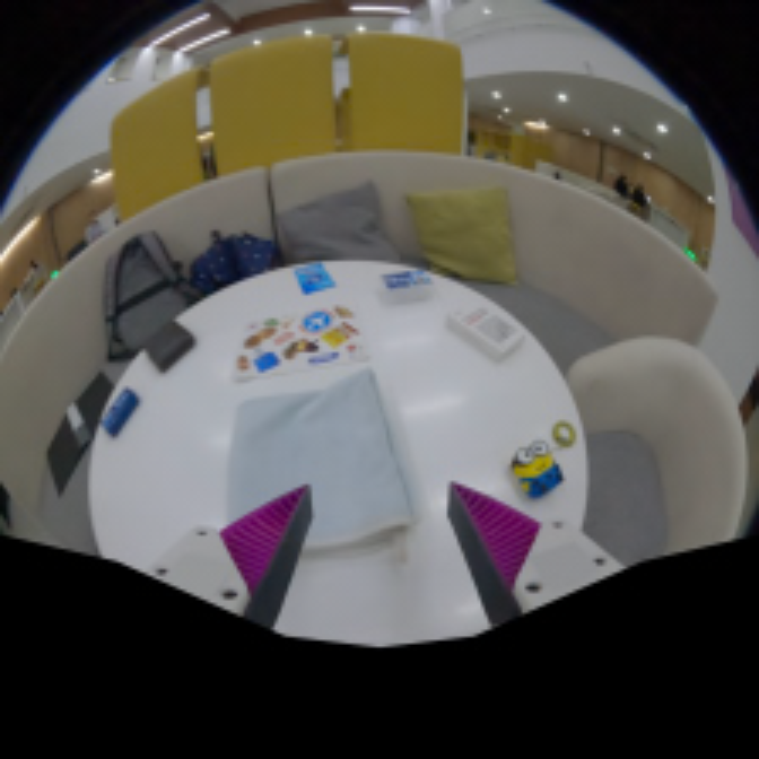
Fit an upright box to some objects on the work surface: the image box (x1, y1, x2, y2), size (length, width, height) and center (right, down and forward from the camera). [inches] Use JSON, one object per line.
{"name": "yellow minion toy", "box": [512, 440, 562, 498], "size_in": [2.3, 1.9, 1.1], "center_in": [7.1, 4.3, 11.8]}

